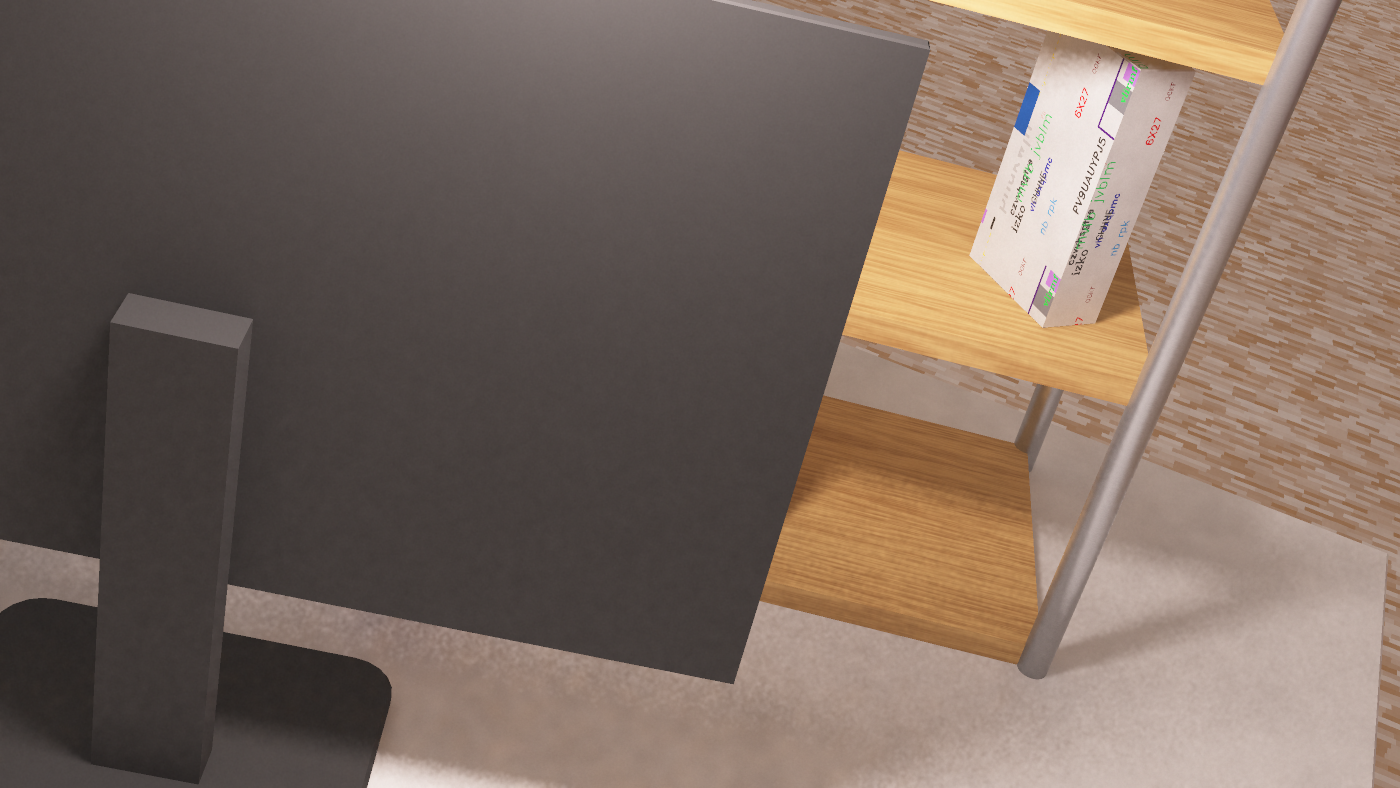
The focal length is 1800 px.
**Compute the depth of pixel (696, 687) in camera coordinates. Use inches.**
42.4

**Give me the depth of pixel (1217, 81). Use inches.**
153.4

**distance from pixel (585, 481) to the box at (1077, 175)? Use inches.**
14.4

